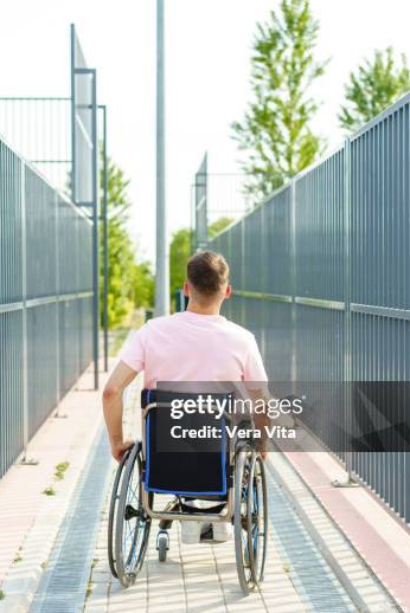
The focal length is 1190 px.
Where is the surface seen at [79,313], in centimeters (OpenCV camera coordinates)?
(-186, 10, 1773)

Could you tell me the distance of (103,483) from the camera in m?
8.52

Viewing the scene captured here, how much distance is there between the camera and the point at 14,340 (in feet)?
28.9

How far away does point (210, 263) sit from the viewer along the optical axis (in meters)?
5.44

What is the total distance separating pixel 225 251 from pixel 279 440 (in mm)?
10528

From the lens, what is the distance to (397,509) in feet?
20.9

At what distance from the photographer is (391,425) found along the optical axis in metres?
6.58

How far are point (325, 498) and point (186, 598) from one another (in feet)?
7.69

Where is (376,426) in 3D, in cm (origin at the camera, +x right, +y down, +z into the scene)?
(102, 72, 708)

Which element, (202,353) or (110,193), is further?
(110,193)

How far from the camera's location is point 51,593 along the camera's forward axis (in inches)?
219

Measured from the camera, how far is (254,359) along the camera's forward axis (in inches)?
213

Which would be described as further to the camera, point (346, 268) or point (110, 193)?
point (110, 193)

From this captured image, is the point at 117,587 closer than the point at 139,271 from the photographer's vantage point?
Yes

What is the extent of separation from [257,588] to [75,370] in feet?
34.9

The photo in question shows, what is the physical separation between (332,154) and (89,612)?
447 centimetres

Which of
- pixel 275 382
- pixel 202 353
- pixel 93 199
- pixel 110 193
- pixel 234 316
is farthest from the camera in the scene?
pixel 110 193

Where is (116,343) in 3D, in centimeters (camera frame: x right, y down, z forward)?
(-211, 89, 2841)

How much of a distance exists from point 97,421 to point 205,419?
6.99 m

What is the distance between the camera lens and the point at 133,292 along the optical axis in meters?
45.7

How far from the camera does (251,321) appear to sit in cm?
1595

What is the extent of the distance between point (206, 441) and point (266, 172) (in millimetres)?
37093

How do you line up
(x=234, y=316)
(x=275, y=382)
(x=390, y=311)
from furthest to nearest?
(x=234, y=316) > (x=275, y=382) > (x=390, y=311)
